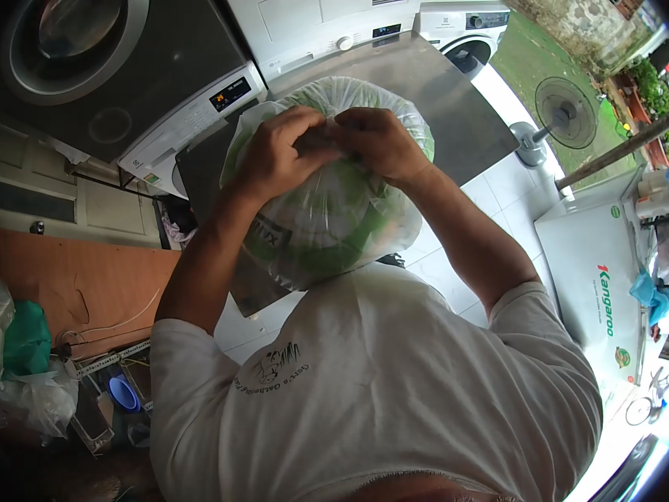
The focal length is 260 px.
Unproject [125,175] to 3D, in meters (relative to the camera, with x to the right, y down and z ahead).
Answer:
(-1.116, -0.384, 0.983)

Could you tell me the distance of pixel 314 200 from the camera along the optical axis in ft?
1.059

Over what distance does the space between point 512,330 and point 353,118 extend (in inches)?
12.44

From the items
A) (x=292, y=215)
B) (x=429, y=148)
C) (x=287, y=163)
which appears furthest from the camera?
(x=429, y=148)

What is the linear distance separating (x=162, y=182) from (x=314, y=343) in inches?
37.27

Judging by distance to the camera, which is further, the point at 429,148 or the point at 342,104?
the point at 429,148

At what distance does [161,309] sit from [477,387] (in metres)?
0.376

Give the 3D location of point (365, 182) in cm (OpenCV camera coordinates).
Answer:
(4.1, -8.8, 32.4)

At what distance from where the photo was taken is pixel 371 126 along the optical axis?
0.878ft

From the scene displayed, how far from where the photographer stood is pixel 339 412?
170 millimetres

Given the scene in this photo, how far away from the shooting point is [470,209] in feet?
0.910

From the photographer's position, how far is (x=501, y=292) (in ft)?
0.954

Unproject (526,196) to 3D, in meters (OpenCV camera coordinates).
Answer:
(1.303, -0.354, 1.359)

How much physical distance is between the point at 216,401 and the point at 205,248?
18.5 cm

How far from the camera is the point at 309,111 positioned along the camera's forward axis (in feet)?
0.914

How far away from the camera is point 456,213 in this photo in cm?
27.6

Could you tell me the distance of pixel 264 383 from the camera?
20.8cm

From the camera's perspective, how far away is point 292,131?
0.863 feet

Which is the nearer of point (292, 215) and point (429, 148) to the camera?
point (292, 215)

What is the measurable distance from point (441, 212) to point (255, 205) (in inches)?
8.87

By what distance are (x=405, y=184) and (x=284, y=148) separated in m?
0.146

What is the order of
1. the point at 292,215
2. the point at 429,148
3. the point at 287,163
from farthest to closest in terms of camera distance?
the point at 429,148
the point at 292,215
the point at 287,163
